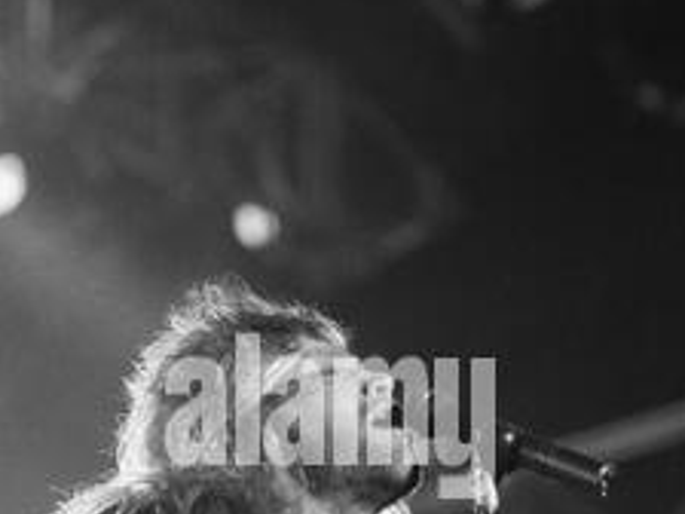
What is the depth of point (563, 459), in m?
2.904
